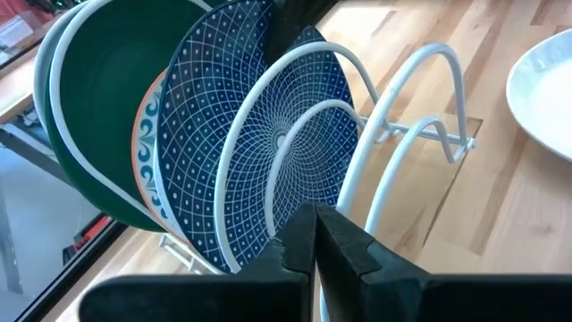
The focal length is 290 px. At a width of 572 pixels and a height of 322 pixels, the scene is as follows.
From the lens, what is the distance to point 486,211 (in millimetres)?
262

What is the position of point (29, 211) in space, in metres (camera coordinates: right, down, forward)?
(-1.978, 0.364, 2.182)

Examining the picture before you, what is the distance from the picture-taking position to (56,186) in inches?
89.12

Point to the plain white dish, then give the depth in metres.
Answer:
[545,81], 0.312 metres

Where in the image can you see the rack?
[402,134]

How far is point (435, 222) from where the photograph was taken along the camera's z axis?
0.895ft

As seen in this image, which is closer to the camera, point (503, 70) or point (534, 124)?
point (534, 124)

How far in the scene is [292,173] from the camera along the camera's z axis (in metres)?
0.24

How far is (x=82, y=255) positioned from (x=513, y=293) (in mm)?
500

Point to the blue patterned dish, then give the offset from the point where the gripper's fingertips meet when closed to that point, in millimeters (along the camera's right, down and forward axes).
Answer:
(260, 144), offset (-31, -33, 105)

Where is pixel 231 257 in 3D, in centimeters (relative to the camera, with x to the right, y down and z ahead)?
(-3.7, 5.9, 18.4)

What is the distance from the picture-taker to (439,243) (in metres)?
0.26

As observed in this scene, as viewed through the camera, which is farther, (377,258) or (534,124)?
(534,124)

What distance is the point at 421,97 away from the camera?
0.37 metres

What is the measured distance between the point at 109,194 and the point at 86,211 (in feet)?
6.86

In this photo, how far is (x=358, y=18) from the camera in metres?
0.55

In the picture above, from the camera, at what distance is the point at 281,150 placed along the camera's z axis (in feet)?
0.73

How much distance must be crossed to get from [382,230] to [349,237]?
22.8 cm

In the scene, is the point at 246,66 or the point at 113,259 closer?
the point at 246,66

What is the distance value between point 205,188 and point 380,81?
1.065ft
